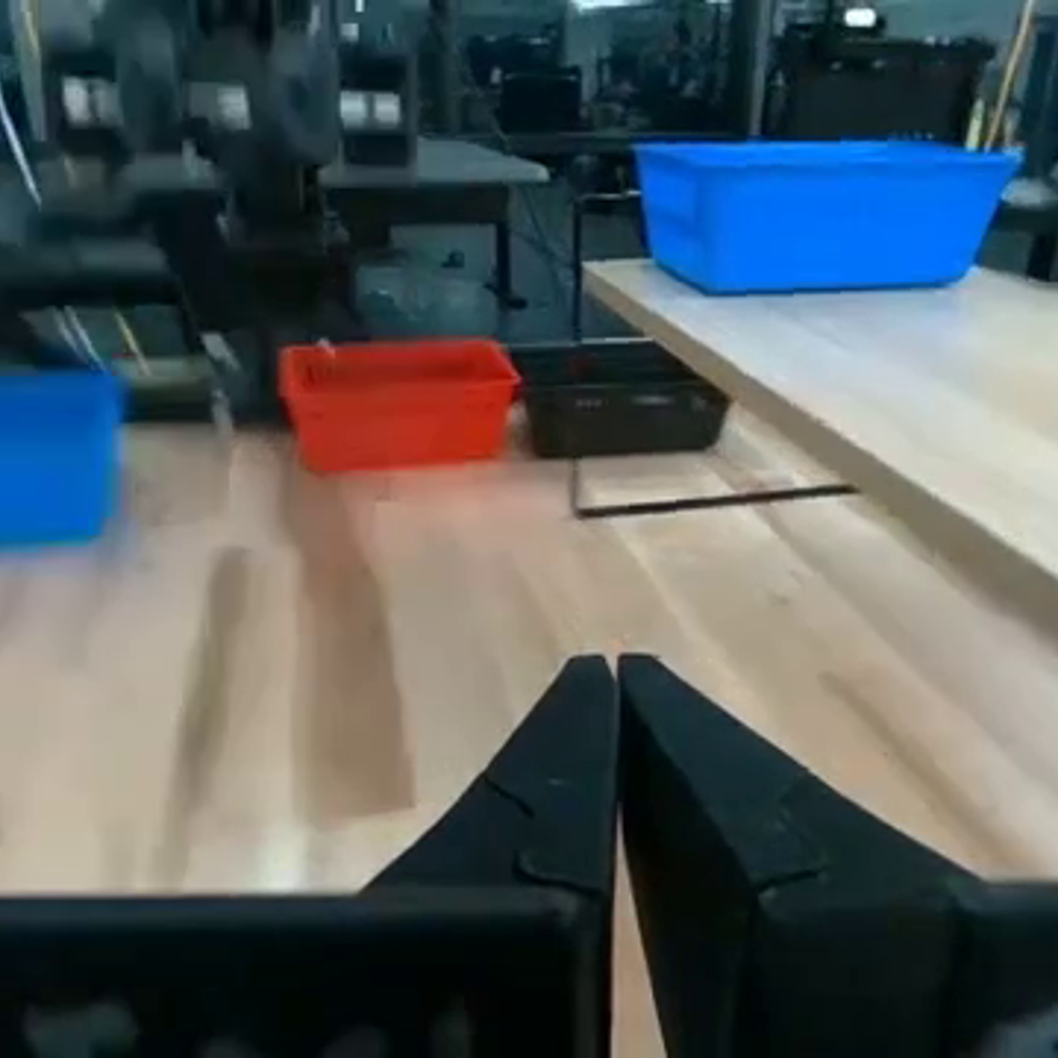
(1) For someone facing the lens head-on, which arm, right or left, could reach the blue basket at (783, 218) without crossing their body?
Solution: left
(2) Which way should the blue basket at (783, 218) slide to reach the farther side edge of the photo, left or right?
Solution: left
